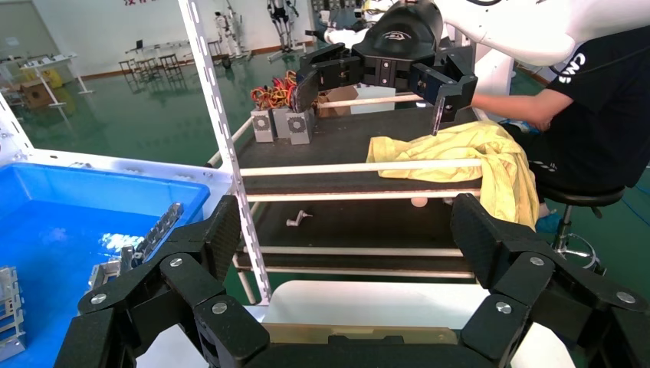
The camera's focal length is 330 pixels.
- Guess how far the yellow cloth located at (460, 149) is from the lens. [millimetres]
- 1091 millimetres, roughly.
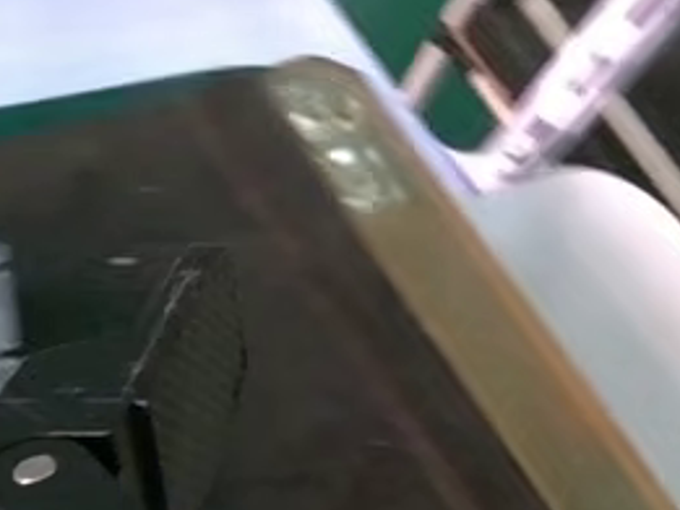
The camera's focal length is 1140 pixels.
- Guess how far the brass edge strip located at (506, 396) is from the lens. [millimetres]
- 347 millimetres, roughly.
